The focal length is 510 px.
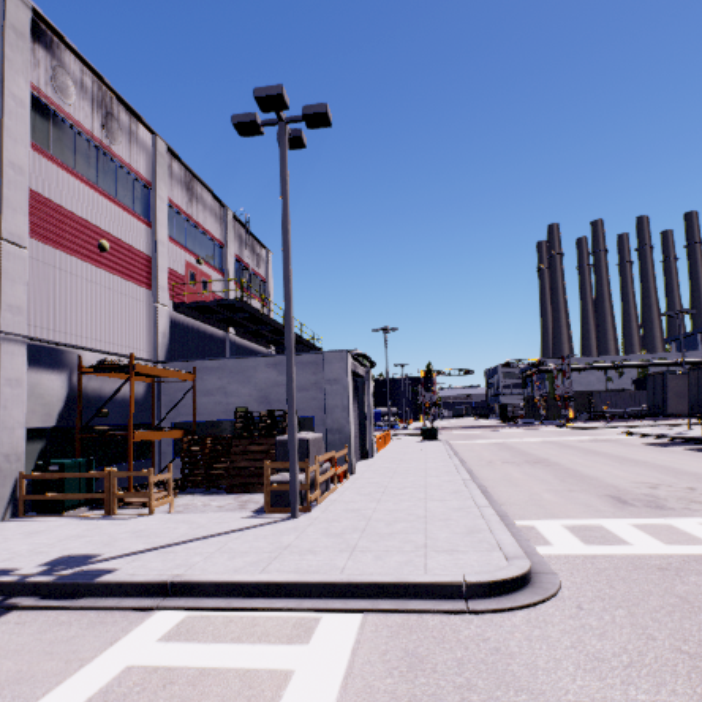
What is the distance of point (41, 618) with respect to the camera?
679 cm

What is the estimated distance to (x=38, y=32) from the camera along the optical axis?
1608cm

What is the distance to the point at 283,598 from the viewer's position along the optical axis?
699cm

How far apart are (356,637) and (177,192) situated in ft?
76.5

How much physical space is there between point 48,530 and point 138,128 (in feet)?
55.0

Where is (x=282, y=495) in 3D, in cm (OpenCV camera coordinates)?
(-174, 369, 1263)

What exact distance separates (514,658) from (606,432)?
48.5 meters

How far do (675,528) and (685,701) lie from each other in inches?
279

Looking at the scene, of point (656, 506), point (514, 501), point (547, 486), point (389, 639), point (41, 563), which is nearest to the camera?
point (389, 639)

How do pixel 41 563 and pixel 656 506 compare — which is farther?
pixel 656 506

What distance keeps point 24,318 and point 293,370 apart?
26.7 feet

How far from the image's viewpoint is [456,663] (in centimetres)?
509

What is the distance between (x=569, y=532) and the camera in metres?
10.3

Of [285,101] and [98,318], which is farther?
[98,318]

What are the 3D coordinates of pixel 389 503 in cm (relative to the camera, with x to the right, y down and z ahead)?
(101, 403, 1307)

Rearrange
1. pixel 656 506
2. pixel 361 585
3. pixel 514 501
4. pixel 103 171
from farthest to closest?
pixel 103 171 > pixel 514 501 > pixel 656 506 > pixel 361 585

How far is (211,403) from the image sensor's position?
68.4 feet

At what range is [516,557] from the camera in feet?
25.4

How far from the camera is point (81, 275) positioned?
17.1m

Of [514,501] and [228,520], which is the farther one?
[514,501]

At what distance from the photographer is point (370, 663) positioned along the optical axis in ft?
17.0

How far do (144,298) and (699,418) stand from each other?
34810 mm

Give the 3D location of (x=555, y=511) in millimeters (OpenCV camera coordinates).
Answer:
(5121, 4047, 12465)
